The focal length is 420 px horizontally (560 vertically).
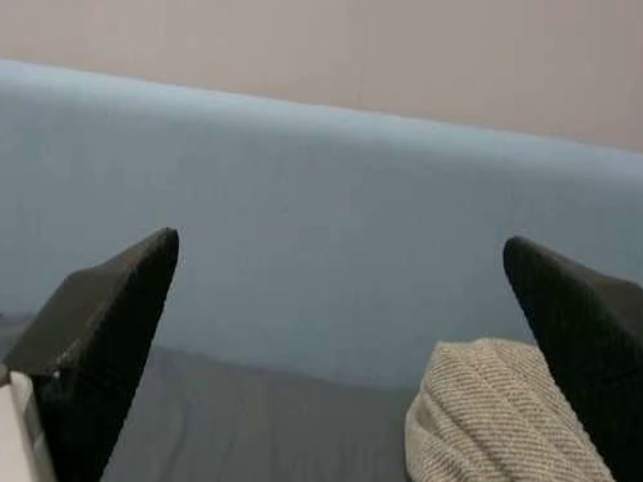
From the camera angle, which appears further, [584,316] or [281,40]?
[281,40]

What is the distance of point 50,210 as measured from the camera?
0.766m

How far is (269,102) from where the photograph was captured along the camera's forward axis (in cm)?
76.5

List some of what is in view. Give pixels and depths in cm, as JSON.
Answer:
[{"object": "garment", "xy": [514, 445], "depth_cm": 43.6}]

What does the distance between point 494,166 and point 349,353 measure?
0.358m

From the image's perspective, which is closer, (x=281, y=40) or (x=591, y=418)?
(x=591, y=418)

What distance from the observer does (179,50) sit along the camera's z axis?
0.847m

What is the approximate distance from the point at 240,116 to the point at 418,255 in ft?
1.208

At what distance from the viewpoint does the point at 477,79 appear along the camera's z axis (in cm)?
83.4

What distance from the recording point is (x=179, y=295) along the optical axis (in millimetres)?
782

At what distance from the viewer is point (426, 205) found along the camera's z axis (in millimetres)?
743

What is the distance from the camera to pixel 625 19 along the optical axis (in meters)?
0.799

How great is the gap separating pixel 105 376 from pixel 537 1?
3.011 feet

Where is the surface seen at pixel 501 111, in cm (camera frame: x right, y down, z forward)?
(35.7, -19.2, 84.5)

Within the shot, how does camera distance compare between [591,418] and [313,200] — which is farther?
[313,200]

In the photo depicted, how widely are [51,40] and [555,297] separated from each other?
3.362ft

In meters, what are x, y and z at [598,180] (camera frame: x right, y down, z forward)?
(0.473, -0.077, 0.728)

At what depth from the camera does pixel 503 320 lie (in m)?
0.767
